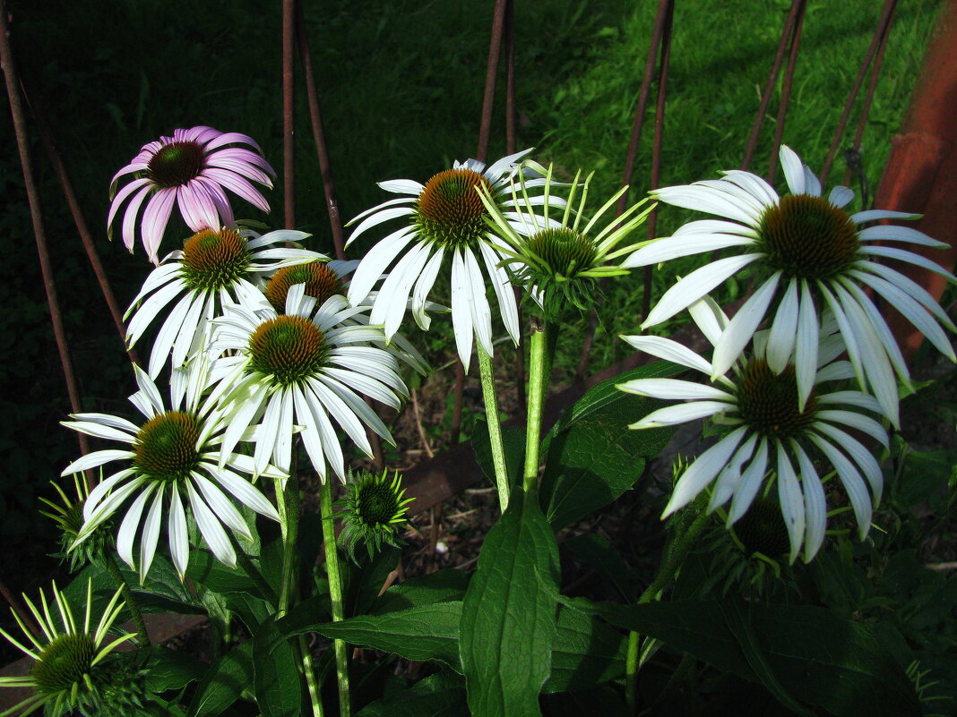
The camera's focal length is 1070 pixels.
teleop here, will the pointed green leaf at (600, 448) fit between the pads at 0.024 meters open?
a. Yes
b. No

b.

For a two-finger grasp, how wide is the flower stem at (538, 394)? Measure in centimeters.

0.7 centimeters

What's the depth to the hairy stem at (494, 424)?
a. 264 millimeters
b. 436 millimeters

b.

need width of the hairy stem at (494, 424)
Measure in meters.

0.005 meters

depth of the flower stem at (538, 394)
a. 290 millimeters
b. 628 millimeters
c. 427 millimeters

c.

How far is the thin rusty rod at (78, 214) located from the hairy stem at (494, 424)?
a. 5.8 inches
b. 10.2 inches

b.

